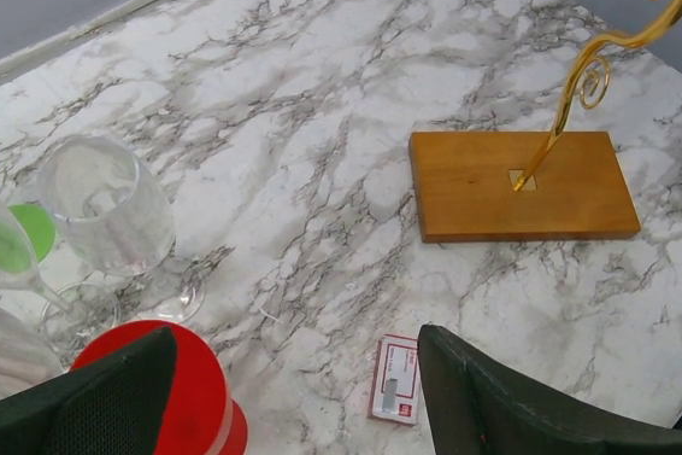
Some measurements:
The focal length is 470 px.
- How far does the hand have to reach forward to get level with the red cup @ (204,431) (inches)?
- 0.3 inches
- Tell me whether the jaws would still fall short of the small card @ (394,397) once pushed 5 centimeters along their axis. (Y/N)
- Y
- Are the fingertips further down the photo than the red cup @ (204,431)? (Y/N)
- N
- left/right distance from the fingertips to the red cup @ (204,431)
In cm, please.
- 4.8 centimeters left
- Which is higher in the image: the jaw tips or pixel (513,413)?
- the jaw tips
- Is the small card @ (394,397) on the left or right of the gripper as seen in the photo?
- right
